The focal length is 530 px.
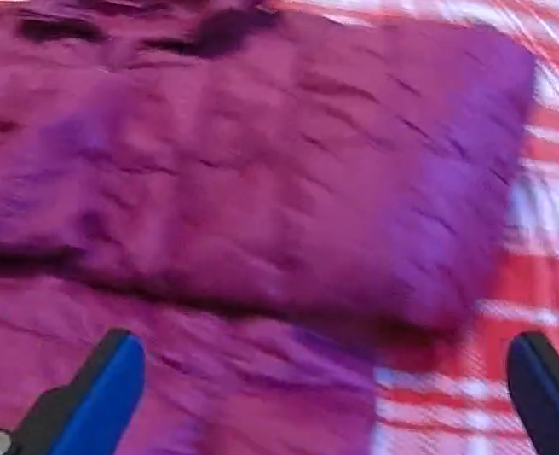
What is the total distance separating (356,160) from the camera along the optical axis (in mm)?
199

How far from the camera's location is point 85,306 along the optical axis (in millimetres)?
182

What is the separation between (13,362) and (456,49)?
0.235 meters

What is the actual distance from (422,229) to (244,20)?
0.249 metres

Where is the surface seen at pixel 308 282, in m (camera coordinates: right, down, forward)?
(0.010, 0.019, 0.180)

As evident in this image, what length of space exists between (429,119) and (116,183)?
13.8 cm

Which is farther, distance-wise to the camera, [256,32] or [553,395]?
[256,32]

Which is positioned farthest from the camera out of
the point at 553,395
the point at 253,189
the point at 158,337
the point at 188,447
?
the point at 253,189

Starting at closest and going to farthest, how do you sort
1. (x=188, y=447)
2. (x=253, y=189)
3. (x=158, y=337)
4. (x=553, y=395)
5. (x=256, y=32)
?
1. (x=553, y=395)
2. (x=188, y=447)
3. (x=158, y=337)
4. (x=253, y=189)
5. (x=256, y=32)

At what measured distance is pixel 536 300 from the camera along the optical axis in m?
0.212

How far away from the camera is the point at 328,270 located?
179 millimetres

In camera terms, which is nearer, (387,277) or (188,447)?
(188,447)

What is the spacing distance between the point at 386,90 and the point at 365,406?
13.2 cm

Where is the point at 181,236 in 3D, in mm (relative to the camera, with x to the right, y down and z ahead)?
(-38, 4, 197)

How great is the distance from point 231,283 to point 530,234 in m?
0.158

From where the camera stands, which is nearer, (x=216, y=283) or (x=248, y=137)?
(x=216, y=283)

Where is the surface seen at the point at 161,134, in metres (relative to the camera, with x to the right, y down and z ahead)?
(-0.055, -0.043, 0.237)

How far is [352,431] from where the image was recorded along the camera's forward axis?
0.156 meters

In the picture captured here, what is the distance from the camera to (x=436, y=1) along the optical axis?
52.9 cm

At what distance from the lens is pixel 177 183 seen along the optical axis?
0.712ft

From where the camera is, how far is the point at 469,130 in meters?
0.208

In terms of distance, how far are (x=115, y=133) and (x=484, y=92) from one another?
0.173 meters

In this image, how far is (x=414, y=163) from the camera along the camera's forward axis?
0.642ft
